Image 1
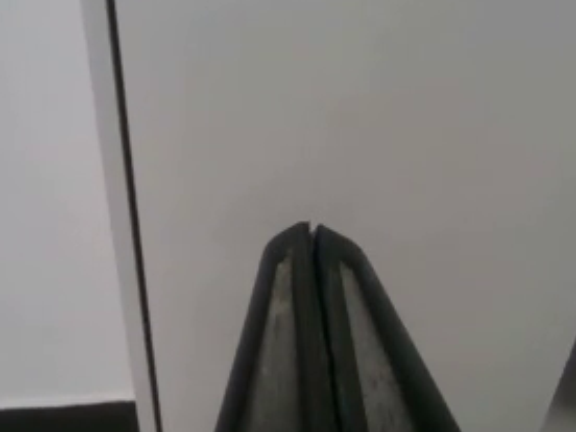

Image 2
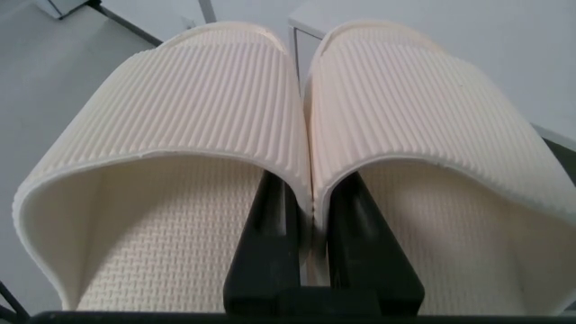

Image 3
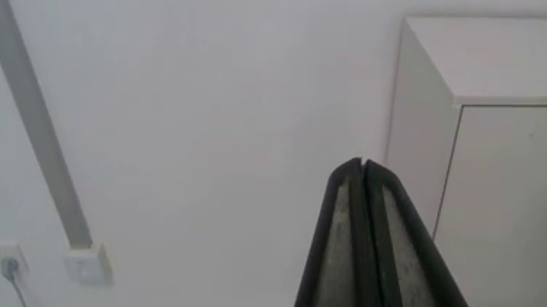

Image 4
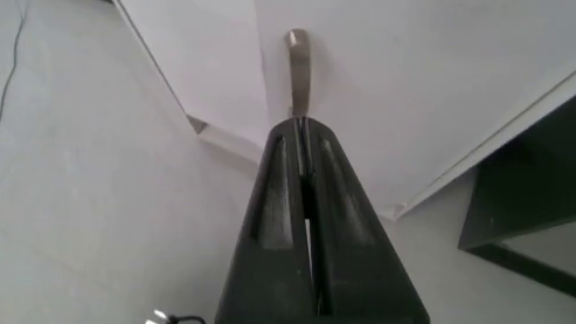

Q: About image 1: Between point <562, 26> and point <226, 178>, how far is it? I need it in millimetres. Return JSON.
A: {"result_mm": 149}
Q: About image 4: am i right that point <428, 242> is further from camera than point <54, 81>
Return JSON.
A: {"result": false}
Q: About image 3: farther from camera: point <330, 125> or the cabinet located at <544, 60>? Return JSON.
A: {"result": "point <330, 125>"}
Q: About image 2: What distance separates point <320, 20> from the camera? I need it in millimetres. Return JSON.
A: {"result_mm": 409}
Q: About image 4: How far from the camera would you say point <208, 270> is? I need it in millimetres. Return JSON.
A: {"result_mm": 978}
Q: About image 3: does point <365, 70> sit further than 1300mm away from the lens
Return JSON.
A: {"result": false}
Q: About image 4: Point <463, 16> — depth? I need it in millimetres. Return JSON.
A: {"result_mm": 270}
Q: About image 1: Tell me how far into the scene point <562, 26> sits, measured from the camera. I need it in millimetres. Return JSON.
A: {"result_mm": 288}
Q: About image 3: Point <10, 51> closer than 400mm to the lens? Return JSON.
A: {"result": false}
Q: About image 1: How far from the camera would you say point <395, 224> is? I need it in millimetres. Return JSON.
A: {"result_mm": 324}
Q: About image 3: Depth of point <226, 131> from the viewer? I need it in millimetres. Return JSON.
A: {"result_mm": 842}
